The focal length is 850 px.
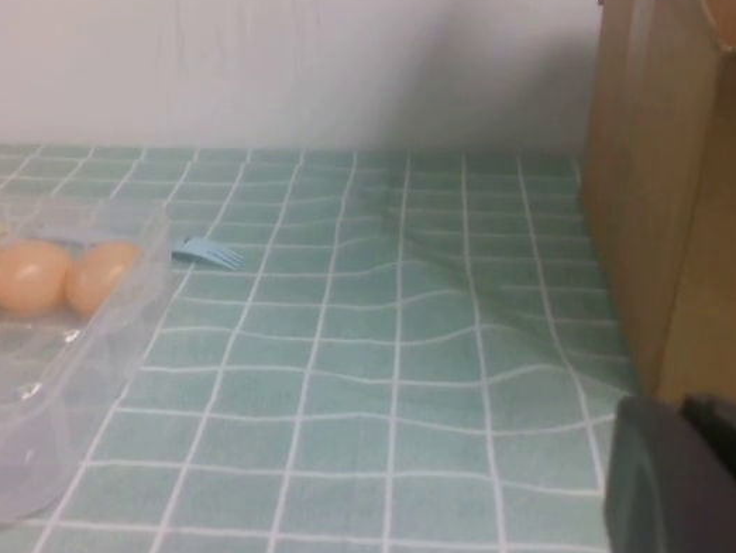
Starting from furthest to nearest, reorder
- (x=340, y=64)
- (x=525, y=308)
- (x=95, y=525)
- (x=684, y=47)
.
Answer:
(x=340, y=64) > (x=525, y=308) > (x=684, y=47) > (x=95, y=525)

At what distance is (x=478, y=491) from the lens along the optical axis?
38.0 centimetres

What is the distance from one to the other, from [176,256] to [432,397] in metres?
0.230

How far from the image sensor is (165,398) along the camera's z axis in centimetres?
44.0

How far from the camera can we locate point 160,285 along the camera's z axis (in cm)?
48.1

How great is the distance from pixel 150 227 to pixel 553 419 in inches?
9.88

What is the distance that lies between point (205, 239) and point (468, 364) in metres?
0.243

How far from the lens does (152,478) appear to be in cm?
38.7

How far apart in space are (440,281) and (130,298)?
0.207m

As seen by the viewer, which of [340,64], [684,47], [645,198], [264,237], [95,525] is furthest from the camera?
[340,64]

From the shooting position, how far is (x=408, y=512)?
368mm

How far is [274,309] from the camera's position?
20.53 inches

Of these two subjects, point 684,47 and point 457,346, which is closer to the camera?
point 684,47

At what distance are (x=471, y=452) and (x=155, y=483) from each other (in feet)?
0.482

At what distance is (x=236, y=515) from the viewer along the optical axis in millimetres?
366

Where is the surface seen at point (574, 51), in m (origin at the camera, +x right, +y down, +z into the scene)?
(0.177, -0.193, 0.743)

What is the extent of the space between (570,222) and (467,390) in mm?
247

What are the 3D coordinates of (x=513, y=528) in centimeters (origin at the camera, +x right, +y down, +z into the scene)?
(6.1, 10.6, 36.0)

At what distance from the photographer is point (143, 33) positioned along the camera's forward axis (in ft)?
2.476

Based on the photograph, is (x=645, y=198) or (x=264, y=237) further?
(x=264, y=237)

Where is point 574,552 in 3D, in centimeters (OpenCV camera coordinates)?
(8.4, 11.2, 34.9)

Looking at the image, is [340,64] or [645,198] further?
[340,64]

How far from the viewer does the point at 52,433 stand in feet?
1.171
